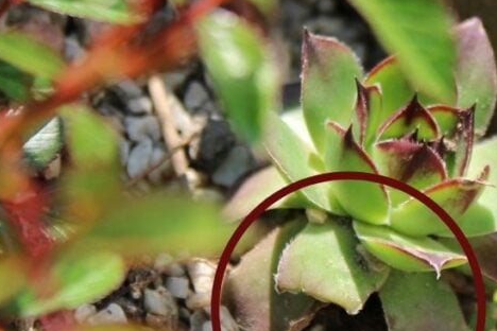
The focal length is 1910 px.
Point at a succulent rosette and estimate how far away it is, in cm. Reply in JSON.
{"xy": [388, 218], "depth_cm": 46.8}
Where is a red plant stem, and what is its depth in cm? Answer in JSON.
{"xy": [158, 46], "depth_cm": 33.8}
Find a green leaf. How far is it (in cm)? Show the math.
Position in the image: (159, 228)
Edge pixels: (73, 240), (229, 224)
Span in pixels = √((229 - 73)² + (240 - 224)²) = 157 px
True span ≈ 2.7 cm
Distance = focal length · true span / span in pixels = 1910 · 2.7 / 157 = 32.8 cm
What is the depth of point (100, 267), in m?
0.361
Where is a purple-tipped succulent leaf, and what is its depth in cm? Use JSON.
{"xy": [426, 327], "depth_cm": 47.2}
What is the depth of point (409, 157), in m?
0.456
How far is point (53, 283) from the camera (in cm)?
35.3
